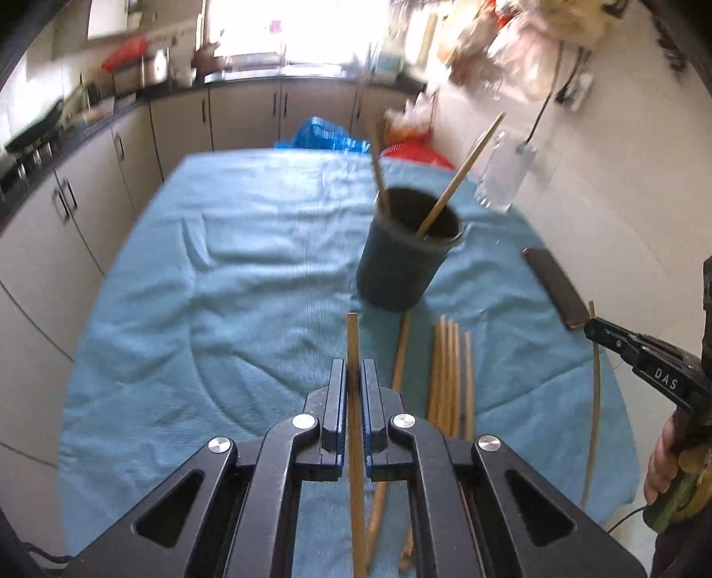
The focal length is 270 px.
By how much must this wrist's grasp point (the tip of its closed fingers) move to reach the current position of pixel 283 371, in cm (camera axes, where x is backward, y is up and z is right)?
(-9.1, -2.9, -5.9)

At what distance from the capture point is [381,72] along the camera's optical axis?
4.243 ft

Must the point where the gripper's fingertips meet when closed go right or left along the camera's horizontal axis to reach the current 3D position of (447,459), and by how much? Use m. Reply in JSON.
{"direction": "right", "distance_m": 0.024}

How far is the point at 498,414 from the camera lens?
22.3 centimetres

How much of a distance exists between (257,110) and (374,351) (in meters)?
1.371

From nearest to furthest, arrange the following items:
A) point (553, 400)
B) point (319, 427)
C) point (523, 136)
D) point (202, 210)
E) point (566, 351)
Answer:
1. point (319, 427)
2. point (553, 400)
3. point (566, 351)
4. point (202, 210)
5. point (523, 136)

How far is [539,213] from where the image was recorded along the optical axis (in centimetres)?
57.7

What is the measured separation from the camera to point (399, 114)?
103.2 cm

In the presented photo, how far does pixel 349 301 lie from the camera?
0.921 ft

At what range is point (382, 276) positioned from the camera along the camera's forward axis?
0.269m

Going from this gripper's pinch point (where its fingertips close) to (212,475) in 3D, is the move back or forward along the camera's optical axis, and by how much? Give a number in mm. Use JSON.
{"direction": "back", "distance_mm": 80}

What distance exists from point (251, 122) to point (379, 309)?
134.6cm

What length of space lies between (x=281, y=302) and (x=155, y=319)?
0.135 m

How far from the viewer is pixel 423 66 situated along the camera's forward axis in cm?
103.5

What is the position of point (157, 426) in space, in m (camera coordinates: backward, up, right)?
(-0.163, -0.107, -0.161)

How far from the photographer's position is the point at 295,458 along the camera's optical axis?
65 mm

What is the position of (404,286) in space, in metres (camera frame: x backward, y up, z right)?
(-0.270, 0.010, 0.050)

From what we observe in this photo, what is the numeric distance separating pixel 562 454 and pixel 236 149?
164.3 cm

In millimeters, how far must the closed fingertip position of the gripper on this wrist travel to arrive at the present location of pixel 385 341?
132

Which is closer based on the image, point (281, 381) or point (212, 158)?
point (281, 381)

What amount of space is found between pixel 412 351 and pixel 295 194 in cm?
28.6

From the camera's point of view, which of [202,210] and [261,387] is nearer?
[261,387]

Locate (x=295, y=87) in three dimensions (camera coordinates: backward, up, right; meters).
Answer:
(-1.019, 1.009, -0.281)

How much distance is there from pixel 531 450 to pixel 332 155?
1.884ft

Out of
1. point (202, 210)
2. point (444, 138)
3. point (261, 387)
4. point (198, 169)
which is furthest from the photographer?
point (444, 138)

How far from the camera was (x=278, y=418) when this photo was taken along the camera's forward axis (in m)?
0.196

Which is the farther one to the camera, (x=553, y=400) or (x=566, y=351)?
(x=566, y=351)
